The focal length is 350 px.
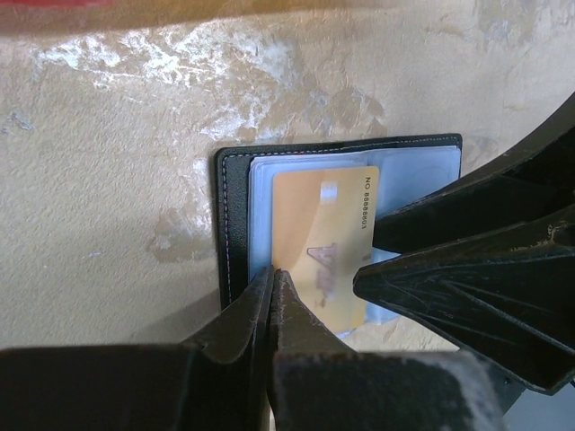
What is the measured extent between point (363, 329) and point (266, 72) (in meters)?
0.150

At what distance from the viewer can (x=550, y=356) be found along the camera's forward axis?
126 mm

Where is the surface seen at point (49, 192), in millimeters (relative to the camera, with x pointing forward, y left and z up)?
(107, 75, 8)

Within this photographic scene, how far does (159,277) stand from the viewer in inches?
5.19

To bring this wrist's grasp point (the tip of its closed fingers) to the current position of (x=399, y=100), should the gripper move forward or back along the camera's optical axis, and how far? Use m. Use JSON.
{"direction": "forward", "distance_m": 0.031}

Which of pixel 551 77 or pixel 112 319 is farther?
pixel 551 77

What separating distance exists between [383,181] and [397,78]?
5.3 cm

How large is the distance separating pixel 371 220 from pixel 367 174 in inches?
0.89

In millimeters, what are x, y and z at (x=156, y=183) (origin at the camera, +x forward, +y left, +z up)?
(124, 48, 12)

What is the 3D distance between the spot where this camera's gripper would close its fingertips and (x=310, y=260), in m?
0.019

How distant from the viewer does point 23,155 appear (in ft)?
0.333

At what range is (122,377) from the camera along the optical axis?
0.031 metres

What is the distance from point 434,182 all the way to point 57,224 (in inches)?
7.01

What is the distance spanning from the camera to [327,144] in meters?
0.159

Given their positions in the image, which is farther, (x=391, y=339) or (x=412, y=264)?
(x=391, y=339)

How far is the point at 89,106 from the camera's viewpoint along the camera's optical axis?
107 mm

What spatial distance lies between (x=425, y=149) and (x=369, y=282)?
0.088 metres

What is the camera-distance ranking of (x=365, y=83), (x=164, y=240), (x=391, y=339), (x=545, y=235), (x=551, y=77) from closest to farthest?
(x=545, y=235), (x=164, y=240), (x=365, y=83), (x=391, y=339), (x=551, y=77)

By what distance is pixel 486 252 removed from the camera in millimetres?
118

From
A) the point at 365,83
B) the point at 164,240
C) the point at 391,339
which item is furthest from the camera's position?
the point at 391,339

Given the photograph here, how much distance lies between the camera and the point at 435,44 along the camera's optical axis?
185mm

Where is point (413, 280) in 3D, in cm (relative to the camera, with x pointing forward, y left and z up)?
(13.4, -4.6, -2.4)

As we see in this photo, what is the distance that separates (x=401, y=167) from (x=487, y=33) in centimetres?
10.8

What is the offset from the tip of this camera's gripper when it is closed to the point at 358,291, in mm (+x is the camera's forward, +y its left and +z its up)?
(0, -36, -7)

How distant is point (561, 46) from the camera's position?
26.0cm

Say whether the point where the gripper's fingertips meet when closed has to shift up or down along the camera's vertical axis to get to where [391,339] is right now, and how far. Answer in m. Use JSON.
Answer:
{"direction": "down", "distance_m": 0.054}

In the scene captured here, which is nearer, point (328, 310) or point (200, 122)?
point (200, 122)
